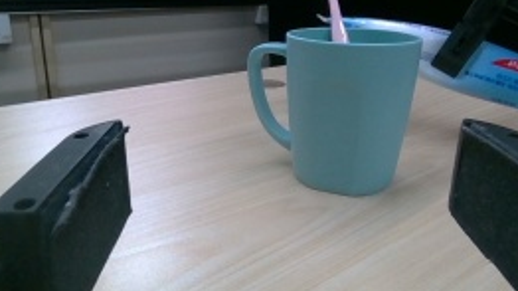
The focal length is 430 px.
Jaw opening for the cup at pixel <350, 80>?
10.7cm.

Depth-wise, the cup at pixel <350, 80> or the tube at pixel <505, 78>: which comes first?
The cup.

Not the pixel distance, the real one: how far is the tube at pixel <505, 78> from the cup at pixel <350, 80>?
15.9cm.

